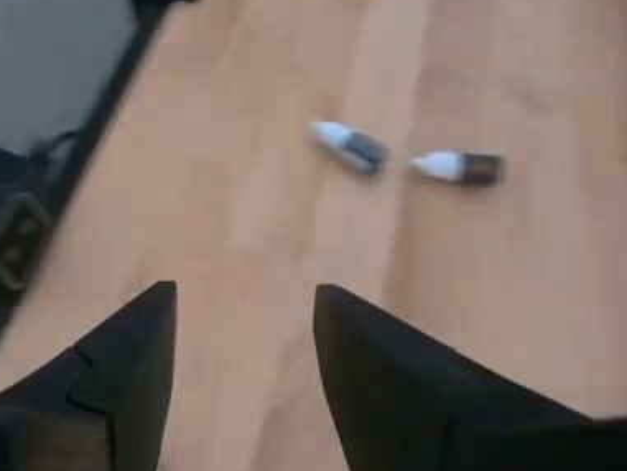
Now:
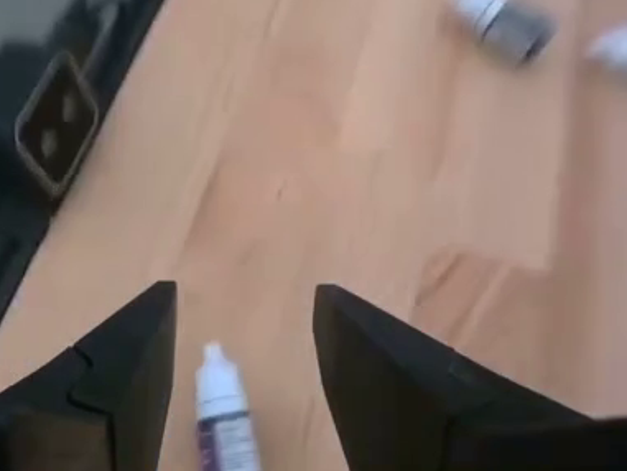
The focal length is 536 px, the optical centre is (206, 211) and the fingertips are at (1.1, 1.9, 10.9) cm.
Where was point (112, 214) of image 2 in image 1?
[60, 303]
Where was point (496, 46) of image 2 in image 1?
[348, 165]
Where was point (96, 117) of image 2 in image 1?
[47, 230]
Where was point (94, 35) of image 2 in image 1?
[47, 167]
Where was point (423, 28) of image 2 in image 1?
[296, 151]
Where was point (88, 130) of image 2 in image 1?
[40, 240]
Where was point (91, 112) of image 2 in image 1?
[43, 227]
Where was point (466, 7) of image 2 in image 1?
[325, 138]
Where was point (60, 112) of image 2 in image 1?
[19, 229]
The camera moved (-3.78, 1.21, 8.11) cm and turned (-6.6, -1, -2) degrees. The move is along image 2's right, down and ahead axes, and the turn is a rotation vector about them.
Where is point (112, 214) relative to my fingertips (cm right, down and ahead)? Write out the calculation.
In image 1: (60, 303)
Lens distortion: small
With the camera's turn undone = (60, 303) rotated by (6.6, 1, 2) degrees = (70, 235)
Parallax in x = 70 - 112 = -42 px
Pixels from centre = 70 - 206 = -136 px
Depth = (focal length · move right - pixels from centre · move ahead) / parallax = (536 · (-3.78) - (-136) · 8.11) / (-42) = (-2026.08 - (-1102.96)) / (-42) = -923.12 / (-42) = 22.0 cm
Right of the camera = (x - centre x) · depth / focal length = (112 - 206) · 22.0 / 536 = -3.9 cm
Down from the camera = (y - centre y) · depth / focal length = (214 - 211) · 22.0 / 536 = 0.1 cm
Offset = (right, down, depth) - fingertips = (-3.9, 0.1, 22.0) - (1.1, 1.9, 10.9) = (-5.0, -1.8, 11.1) cm
Between the fingers? no
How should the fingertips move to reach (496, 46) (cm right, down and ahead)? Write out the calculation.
In image 1: (348, 165)
Lens distortion: small
With the camera's turn undone = (348, 165) rotated by (6.6, 1, 2) degrees = (363, 107)
Parallax in x = 363 - 496 = -133 px
Pixels from centre = 363 - 206 = 157 px
Depth = (focal length · move right - pixels from centre · move ahead) / parallax = (536 · (-3.78) - 157 · 8.11) / (-133) = (-2026.08 - 1273.27) / (-133) = -3299.35 / (-133) = 24.8 cm
Right of the camera = (x - centre x) · depth / focal length = (496 - 206) · 24.8 / 536 = 13.4 cm
Down from the camera = (y - centre y) · depth / focal length = (46 - 211) · 24.8 / 536 = -7.6 cm
Offset = (right, down, depth) - fingertips = (13.4, -7.6, 24.8) - (1.1, 1.9, 10.9) = (12.3, -9.5, 13.9) cm
Between the fingers? no
